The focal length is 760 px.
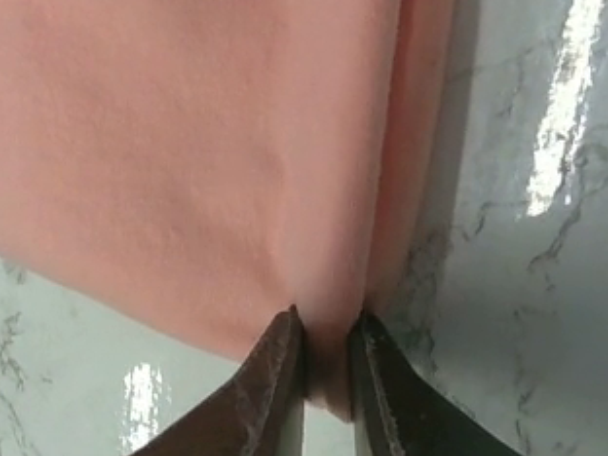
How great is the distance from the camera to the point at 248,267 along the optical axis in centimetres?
15.6

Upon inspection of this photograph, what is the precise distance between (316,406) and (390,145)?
0.057 m

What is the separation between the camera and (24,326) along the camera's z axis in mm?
243

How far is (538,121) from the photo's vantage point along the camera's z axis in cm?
11.9

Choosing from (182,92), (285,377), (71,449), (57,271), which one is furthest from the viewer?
(71,449)

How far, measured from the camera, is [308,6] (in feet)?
0.426

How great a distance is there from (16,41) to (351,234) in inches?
3.96

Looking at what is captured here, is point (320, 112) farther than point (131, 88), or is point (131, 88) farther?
point (131, 88)

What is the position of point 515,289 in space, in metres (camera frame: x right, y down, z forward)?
(0.036, 0.010, 0.128)

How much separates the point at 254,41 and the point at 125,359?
0.348 feet

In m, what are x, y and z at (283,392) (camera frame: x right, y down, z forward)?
(-0.003, 0.022, 0.104)

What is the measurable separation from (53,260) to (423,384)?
0.414 ft

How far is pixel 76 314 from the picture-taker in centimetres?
22.1

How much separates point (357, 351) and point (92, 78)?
0.089 m

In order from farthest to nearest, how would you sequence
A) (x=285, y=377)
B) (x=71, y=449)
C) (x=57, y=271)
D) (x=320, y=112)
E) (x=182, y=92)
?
(x=71, y=449) > (x=57, y=271) > (x=182, y=92) > (x=320, y=112) > (x=285, y=377)

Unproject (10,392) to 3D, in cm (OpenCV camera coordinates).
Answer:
(-9.9, 5.6, 26.1)

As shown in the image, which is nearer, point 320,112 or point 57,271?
point 320,112

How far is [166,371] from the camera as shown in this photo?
0.200 metres

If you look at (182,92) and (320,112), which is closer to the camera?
(320,112)

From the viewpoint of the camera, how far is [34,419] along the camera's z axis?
255 mm

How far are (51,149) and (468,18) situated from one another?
0.108m

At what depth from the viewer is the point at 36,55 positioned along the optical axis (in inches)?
7.06

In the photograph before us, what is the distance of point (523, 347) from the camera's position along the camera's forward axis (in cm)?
13.0
